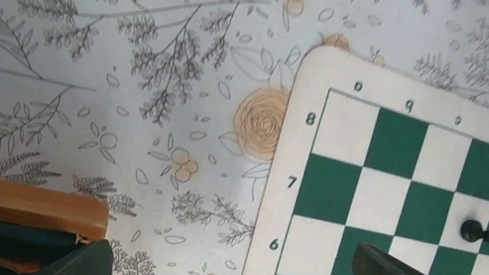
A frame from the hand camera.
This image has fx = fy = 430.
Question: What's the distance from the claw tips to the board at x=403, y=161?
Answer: 15.9 centimeters, roughly.

